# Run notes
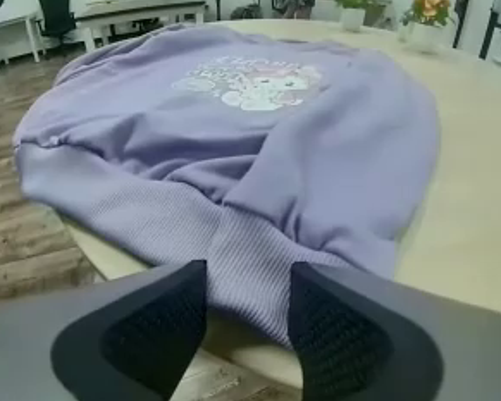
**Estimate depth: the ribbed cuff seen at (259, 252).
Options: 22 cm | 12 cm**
12 cm

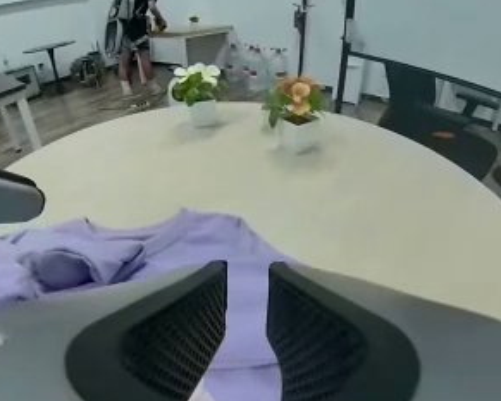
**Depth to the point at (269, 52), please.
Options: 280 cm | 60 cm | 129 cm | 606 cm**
280 cm

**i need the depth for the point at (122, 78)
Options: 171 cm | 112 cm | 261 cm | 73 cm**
261 cm

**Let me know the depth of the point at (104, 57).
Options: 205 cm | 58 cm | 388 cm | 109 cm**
388 cm

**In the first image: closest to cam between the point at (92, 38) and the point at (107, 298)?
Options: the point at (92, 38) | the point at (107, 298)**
the point at (107, 298)

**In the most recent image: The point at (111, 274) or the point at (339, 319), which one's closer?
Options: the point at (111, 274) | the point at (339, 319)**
the point at (339, 319)

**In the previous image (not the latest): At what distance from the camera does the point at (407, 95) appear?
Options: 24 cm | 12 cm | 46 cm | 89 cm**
24 cm

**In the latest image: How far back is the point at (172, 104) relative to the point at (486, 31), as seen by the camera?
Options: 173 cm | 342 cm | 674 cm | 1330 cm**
173 cm

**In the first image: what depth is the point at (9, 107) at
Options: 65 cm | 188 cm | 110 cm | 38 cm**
188 cm

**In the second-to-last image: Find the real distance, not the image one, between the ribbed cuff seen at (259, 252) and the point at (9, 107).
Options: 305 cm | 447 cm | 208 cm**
305 cm

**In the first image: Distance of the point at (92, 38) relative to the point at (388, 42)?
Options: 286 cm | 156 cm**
156 cm

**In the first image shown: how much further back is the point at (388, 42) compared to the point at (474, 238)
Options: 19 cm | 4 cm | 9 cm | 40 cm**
40 cm

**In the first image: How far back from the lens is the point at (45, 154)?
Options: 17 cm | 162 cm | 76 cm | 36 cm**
17 cm

